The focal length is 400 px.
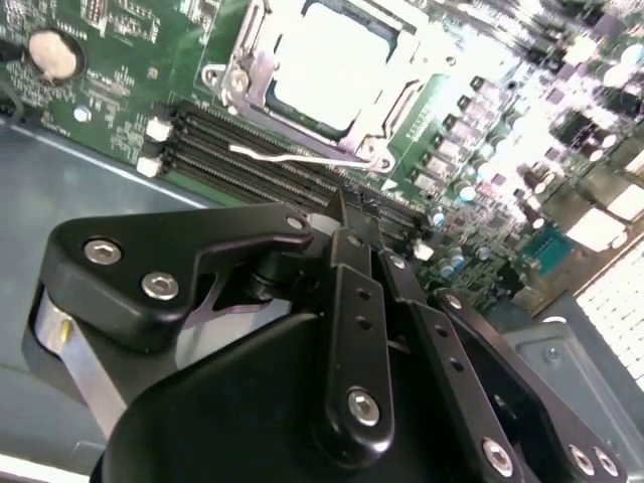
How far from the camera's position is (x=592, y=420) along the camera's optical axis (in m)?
0.16

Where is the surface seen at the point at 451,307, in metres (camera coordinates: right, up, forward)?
(0.037, -0.019, 0.113)

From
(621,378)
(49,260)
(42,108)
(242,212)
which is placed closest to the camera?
(49,260)

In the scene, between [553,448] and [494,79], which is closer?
[553,448]

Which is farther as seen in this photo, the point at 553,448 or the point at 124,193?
the point at 124,193

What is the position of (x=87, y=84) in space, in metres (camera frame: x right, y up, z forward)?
(-0.111, 0.074, 0.188)

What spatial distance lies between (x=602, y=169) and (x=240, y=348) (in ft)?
0.69

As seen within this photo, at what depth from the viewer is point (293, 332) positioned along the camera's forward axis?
0.265 feet

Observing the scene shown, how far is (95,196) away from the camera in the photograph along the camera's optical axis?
188 millimetres

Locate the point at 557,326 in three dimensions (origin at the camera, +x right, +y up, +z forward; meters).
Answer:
(0.122, -0.045, 0.203)

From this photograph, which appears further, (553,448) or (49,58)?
(49,58)

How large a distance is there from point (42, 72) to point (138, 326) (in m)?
0.18

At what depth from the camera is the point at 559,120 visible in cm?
19.2

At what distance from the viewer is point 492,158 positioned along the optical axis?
202mm

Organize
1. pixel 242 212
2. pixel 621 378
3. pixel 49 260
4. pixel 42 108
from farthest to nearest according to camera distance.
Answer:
1. pixel 42 108
2. pixel 621 378
3. pixel 242 212
4. pixel 49 260

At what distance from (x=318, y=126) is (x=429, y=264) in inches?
4.28

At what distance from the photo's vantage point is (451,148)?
0.638 feet

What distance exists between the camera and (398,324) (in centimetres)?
10.0

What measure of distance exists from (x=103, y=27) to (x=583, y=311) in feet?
0.87

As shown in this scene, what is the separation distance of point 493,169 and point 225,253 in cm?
15.7

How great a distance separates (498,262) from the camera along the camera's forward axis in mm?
241

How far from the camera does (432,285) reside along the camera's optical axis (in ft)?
0.82

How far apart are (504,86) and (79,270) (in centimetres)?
18.9
